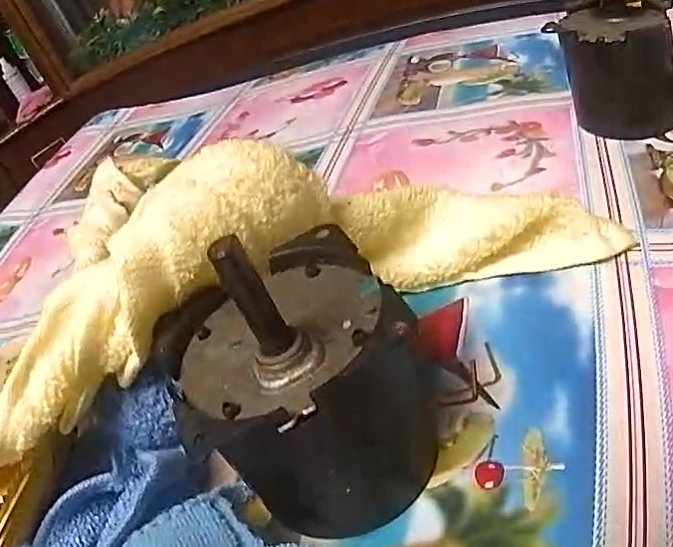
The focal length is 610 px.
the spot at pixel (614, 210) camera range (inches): 9
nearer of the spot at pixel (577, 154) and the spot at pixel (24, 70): spot at pixel (577, 154)
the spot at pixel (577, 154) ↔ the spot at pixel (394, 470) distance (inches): 8
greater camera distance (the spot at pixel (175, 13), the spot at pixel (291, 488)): spot at pixel (175, 13)
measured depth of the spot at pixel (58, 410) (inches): 6
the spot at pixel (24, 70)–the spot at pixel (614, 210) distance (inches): 63
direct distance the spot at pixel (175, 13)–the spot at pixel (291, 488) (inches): 53
